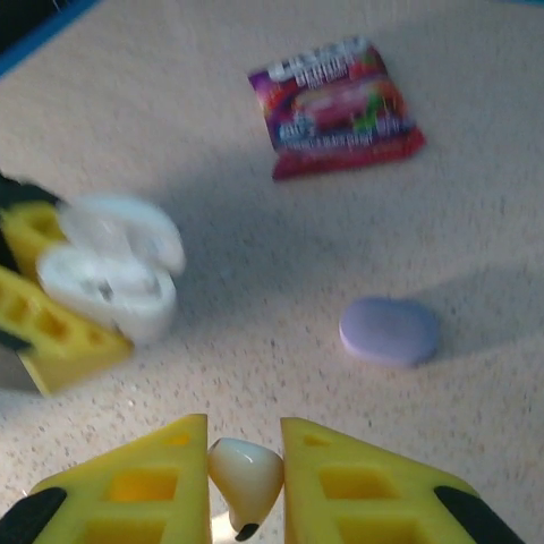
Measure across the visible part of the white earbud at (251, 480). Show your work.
Physical size ≈ 1.6 cm
Edges: (232, 437), (267, 515)
Size in pixels = √((267 − 232)² + (515 − 437)²) = 85 px
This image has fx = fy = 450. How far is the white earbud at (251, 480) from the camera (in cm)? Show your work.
Distance from the camera = focal length × physical size / size in pixels = 450 × 1.6 / 85 = 8.5 cm
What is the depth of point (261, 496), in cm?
8.4
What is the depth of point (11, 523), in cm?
5.6
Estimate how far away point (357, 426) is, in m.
0.273
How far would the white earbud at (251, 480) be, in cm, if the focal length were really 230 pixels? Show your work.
Distance from the camera = focal length × physical size / size in pixels = 230 × 1.6 / 85 = 4.3 cm
